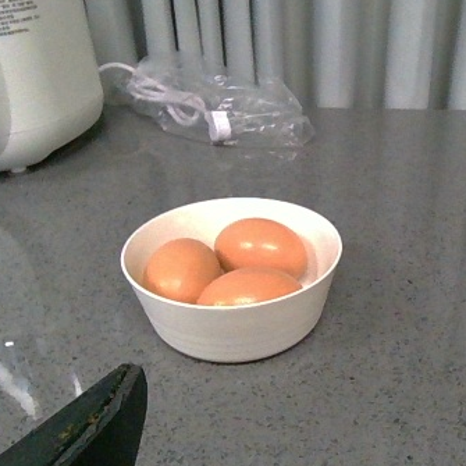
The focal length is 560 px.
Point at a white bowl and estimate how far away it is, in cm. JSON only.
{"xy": [255, 331], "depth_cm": 27.1}
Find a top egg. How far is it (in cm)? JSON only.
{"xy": [255, 241], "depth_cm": 32.8}
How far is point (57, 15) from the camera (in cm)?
49.4
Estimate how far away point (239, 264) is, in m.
0.33
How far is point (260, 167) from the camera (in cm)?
53.5
